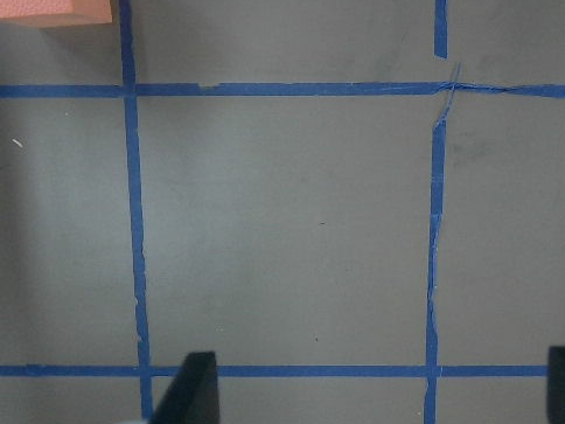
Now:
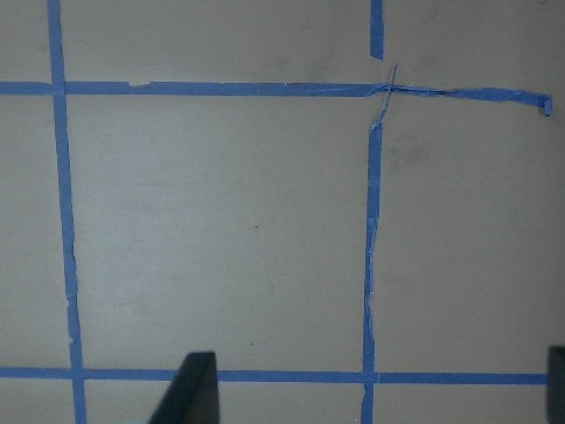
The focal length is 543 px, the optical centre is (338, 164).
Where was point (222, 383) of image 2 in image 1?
[286, 379]
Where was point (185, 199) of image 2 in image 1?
[252, 197]
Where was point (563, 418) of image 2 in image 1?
on the gripper
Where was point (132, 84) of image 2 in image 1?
[201, 86]
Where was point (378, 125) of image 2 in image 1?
[442, 122]
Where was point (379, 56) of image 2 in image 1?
[443, 55]
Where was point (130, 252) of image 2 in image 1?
[198, 251]
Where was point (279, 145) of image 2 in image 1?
[345, 143]
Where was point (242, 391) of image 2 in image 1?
[307, 386]
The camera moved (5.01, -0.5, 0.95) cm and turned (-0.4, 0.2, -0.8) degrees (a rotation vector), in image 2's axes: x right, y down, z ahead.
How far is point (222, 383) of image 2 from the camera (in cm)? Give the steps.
Same point in image 1: (286, 379)
Lens distortion: small
With the camera's turn undone = (286, 379) rotated by (0.4, -0.2, 0.8) degrees = (281, 374)
Parallax in x = 281 - 222 = 59 px
Pixels from centre = 281 - 338 = -57 px
Depth = (focal length × move right - pixels from centre × move ahead) / parallax = (543 × 5.01 - (-57) × 0.95) / 59 = (2720.43 - (-54.15)) / 59 = 2774.58 / 59 = 47.0 cm
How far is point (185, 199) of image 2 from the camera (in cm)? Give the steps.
Same point in image 1: (252, 197)
Lens distortion: small
With the camera's turn undone = (252, 197) rotated by (0.4, -0.2, 0.8) degrees = (250, 192)
Parallax in x = 250 - 185 = 65 px
Pixels from centre = 250 - 338 = -88 px
Depth = (focal length × move right - pixels from centre × move ahead) / parallax = (543 × 5.01 - (-88) × 0.95) / 65 = (2720.43 - (-83.6)) / 65 = 2804.03 / 65 = 43.1 cm
